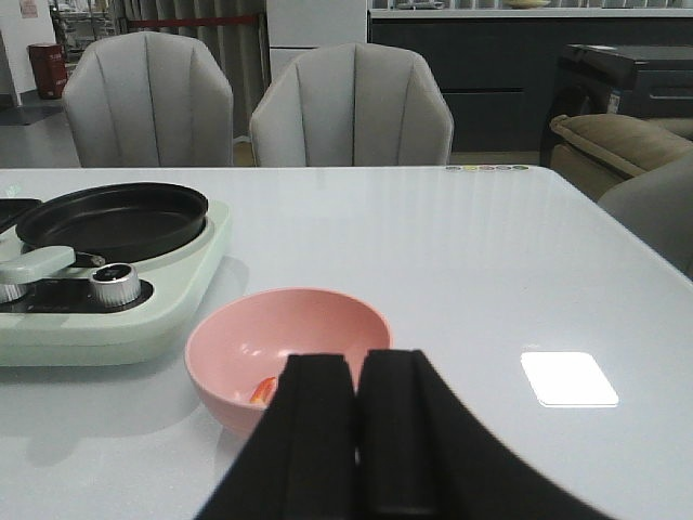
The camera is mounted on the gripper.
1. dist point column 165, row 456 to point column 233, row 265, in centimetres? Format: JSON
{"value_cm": 26.4}
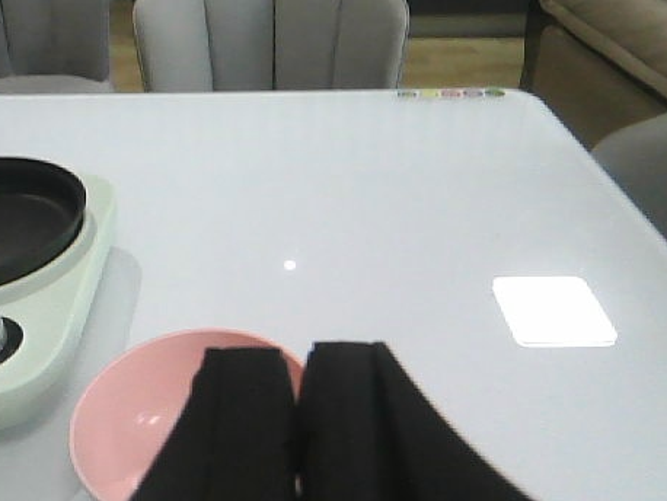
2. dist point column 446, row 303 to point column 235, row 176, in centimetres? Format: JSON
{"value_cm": 26.5}
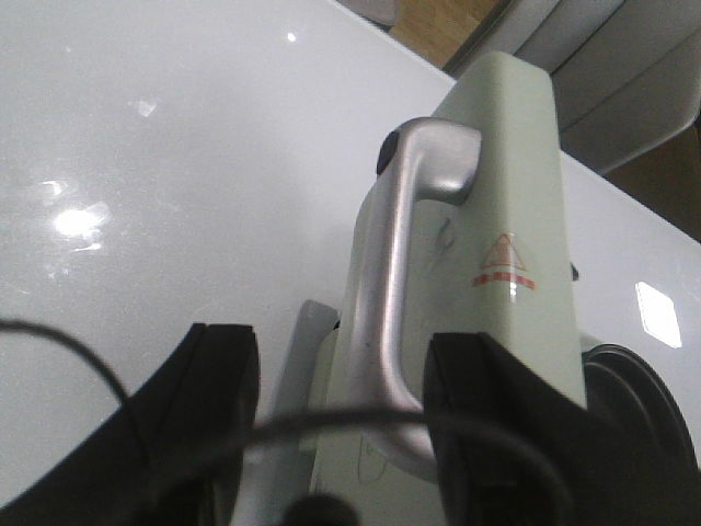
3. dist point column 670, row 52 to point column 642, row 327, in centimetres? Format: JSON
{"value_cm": 67.6}
